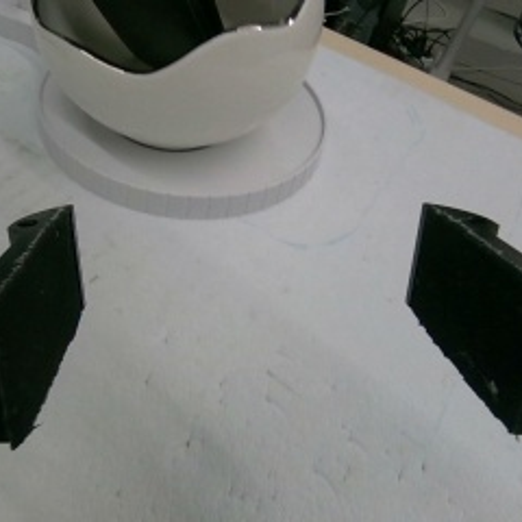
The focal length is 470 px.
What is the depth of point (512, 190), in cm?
28.4
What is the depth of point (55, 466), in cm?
15.5
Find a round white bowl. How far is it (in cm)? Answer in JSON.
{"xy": [181, 107], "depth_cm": 19.4}
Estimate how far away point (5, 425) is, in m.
0.08
